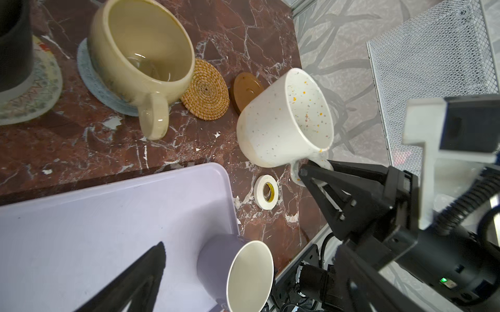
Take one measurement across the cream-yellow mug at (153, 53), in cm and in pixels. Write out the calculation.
True size ≈ 10.3 cm
Edge pixels: (109, 88), (185, 30)
Size in pixels = √((185 - 109)² + (88 - 30)²) = 96 px
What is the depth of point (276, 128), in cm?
17.6
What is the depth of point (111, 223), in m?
0.209
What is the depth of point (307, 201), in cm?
52.5
